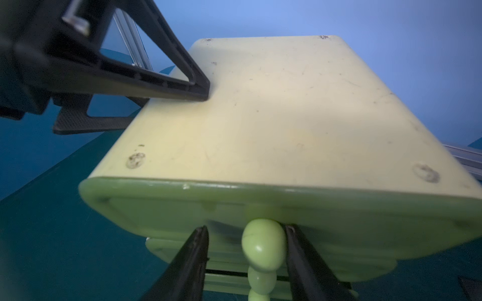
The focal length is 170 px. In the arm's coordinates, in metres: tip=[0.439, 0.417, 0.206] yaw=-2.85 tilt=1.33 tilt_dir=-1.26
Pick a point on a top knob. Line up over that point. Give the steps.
Top knob: at (263, 243)
Spot straight below the gripper: (240, 243)
Gap right in the picture ≈ 0.012 m
Gap up in the picture ≈ -0.007 m
Picture right, in the arm's axes = (cos(yaw), sin(yaw)) = (cos(-2.85), sin(-2.85)) = (-0.958, -0.287)
Picture up, in the arm's axes = (-sin(yaw), cos(yaw)) = (0.287, -0.958)
Move = gap right × picture right + gap up × picture up = 0.012 × (-0.958, -0.287) + (-0.007) × (0.287, -0.958) = (-0.014, 0.003) m
Goal = tip + move = (0.439, 0.417) + (-0.014, 0.003) = (0.425, 0.420) m
Length of the move = √((-0.014)² + 0.003²) = 0.014 m
Already lined up (within 0.02 m)? 0.014 < 0.02, so yes
